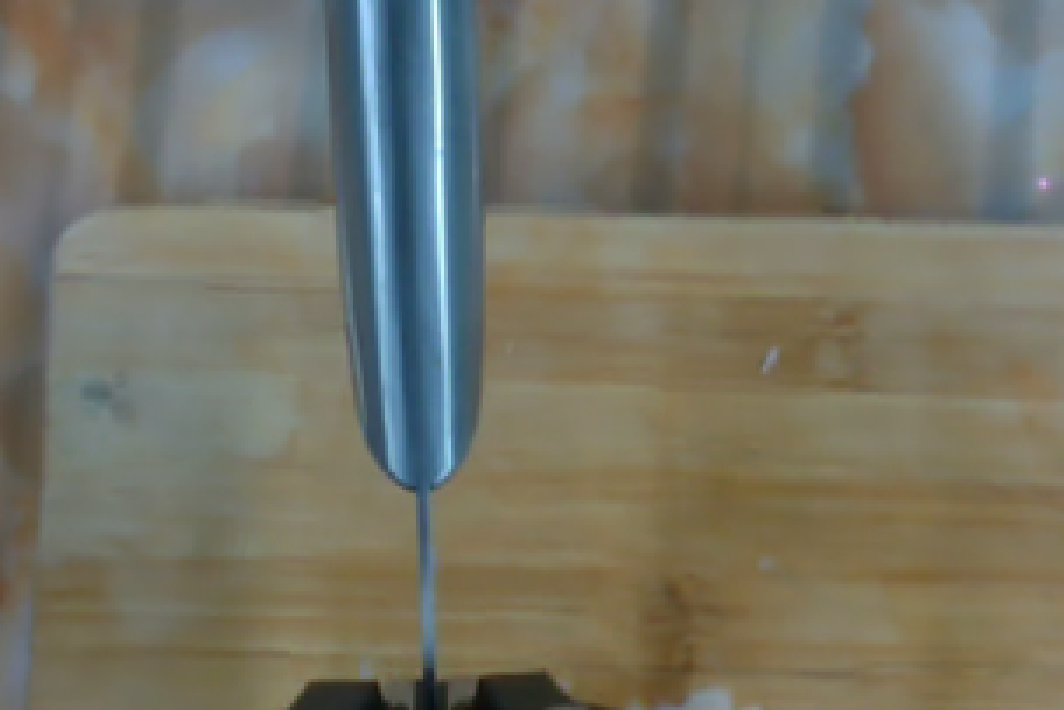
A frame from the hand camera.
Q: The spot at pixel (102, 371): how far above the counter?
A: Around 1.7 cm
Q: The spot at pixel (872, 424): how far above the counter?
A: Around 1.7 cm
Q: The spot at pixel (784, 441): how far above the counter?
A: Around 1.7 cm
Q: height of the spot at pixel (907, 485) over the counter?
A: Around 1.7 cm
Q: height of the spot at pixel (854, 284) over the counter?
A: Around 1.6 cm
